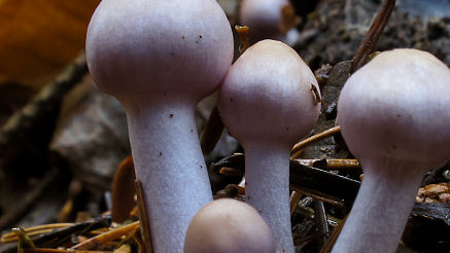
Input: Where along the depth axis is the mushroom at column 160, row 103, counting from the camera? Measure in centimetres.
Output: 9.5
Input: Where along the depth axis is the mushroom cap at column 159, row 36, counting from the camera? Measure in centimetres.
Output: 9.0
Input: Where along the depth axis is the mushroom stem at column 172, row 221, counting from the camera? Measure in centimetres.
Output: 9.6
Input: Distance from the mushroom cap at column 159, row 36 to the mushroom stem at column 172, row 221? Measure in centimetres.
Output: 2.1
